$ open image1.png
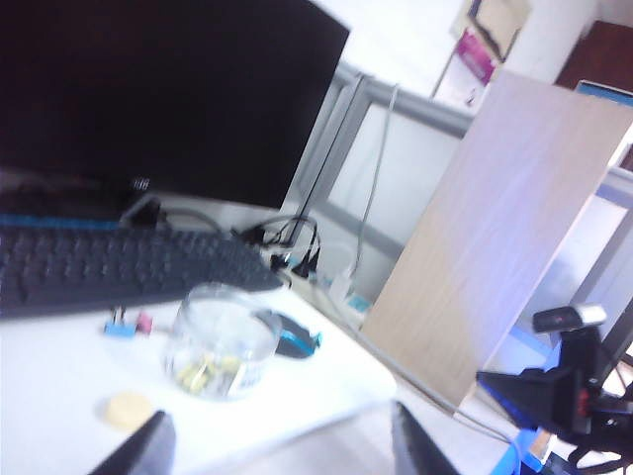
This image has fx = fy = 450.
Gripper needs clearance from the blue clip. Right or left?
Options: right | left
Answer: right
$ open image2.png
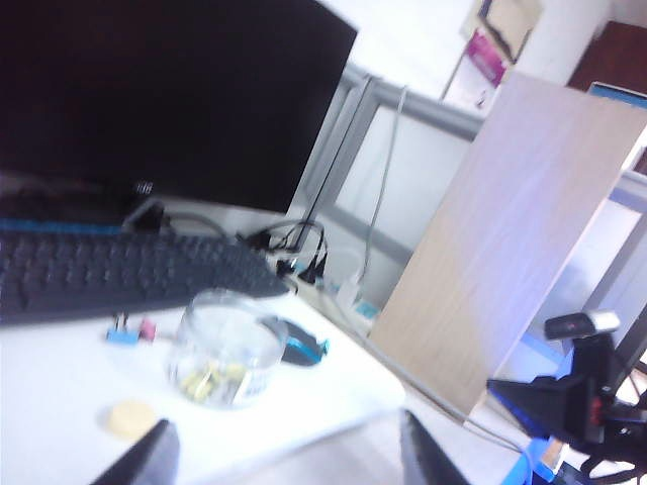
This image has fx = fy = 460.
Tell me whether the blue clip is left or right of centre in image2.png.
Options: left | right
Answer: left
